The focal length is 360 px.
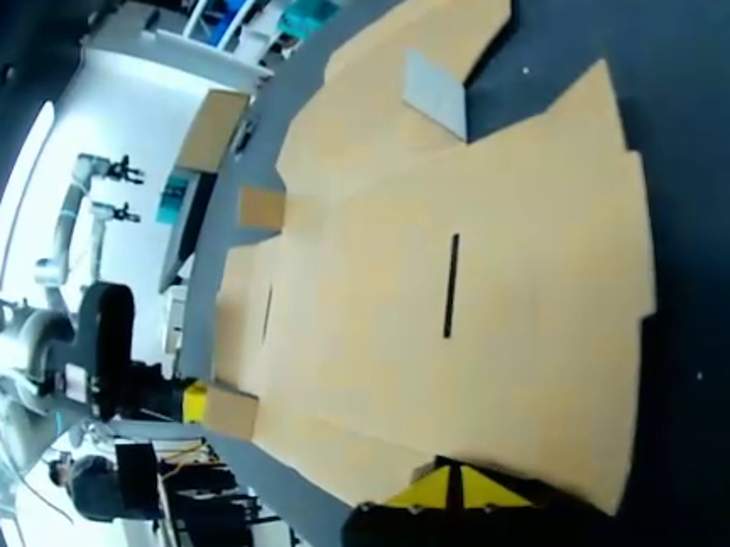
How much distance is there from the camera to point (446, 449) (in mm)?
119

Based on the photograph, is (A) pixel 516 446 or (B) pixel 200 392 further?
(B) pixel 200 392

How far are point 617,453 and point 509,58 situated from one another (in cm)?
18.5

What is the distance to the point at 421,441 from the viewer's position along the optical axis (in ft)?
0.429

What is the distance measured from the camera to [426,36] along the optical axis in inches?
8.61

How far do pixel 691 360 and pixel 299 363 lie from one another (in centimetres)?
21.3

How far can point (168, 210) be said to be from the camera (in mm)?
2008

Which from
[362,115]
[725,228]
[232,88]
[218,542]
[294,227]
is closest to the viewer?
[725,228]

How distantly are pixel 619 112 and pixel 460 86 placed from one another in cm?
8.6

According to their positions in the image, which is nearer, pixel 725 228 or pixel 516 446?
pixel 725 228

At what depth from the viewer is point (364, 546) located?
58 mm

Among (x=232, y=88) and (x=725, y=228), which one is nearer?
(x=725, y=228)

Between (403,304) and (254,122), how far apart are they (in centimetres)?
61.4

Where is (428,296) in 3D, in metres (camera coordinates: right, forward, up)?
(0.027, 0.149, -0.010)

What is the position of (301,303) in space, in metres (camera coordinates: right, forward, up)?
(-0.044, 0.242, -0.019)

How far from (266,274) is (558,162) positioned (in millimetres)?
259

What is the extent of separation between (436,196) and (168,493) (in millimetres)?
1806

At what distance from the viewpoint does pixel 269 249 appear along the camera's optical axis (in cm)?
32.1

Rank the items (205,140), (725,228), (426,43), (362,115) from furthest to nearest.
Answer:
(205,140) > (362,115) > (426,43) > (725,228)

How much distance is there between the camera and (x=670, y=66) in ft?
0.272

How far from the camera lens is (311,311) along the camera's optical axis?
228 mm

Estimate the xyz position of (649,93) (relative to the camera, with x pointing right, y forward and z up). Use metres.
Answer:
(0.099, 0.089, 0.076)

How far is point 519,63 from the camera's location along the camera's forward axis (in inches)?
5.71
